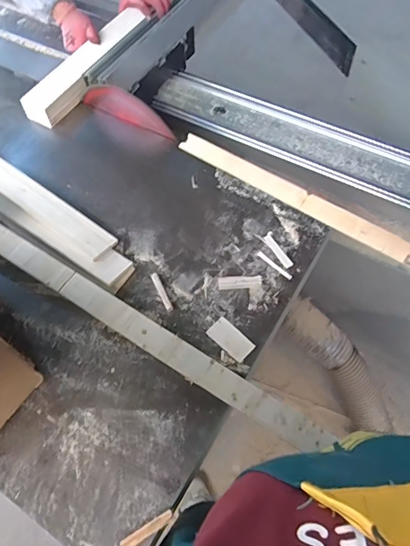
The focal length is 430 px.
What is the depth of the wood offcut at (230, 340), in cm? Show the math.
Opposite edges: (212, 324), (248, 355)
Real span ≈ 7.3 cm
Span in the image = sqrt((248 - 212)^2 + (355 - 324)^2) = 48 px
Distance from the camera = focal length * real span / span in the image = 430 * 7.3 / 48 = 65.4 cm
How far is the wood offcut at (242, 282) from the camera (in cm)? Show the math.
Opposite edges: (216, 283), (262, 282)
Real span ≈ 7.5 cm
Span in the image = sqrt((262 - 216)^2 + (283 - 282)^2) = 46 px
Distance from the camera = focal length * real span / span in the image = 430 * 7.5 / 46 = 70.1 cm
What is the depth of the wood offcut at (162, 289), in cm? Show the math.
Opposite edges: (152, 272), (170, 311)
Real span ≈ 7.0 cm
Span in the image = sqrt((170 - 152)^2 + (311 - 272)^2) = 43 px
Distance from the camera = focal length * real span / span in the image = 430 * 7.0 / 43 = 70.0 cm
